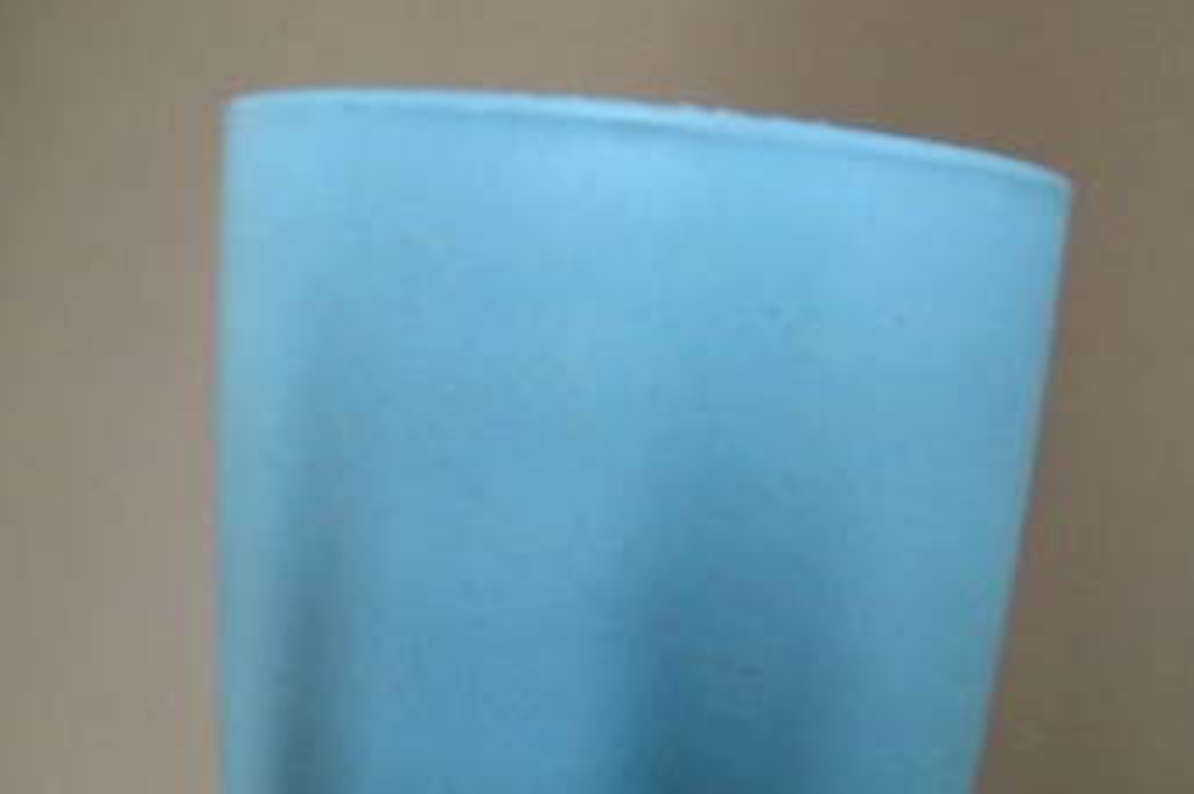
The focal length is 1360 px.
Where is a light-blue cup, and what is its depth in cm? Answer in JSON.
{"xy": [628, 414], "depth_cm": 10.3}
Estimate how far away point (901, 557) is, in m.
0.112
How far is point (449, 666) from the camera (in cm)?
10.7
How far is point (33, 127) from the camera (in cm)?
43.9
